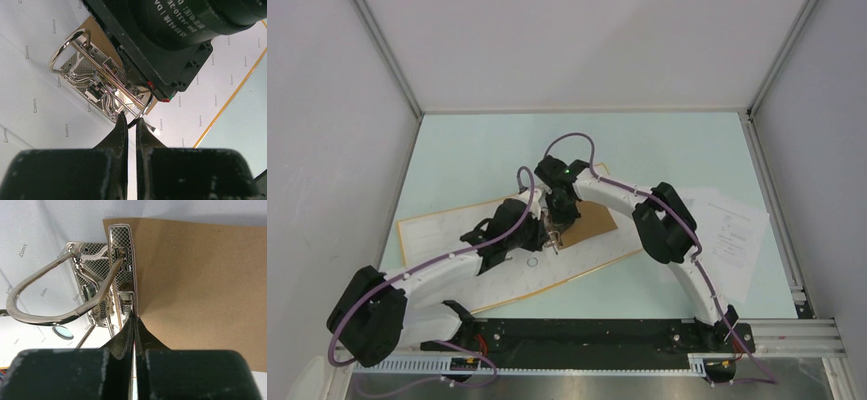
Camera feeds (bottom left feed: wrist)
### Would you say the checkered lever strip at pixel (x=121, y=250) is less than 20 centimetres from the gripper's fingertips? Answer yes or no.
Yes.

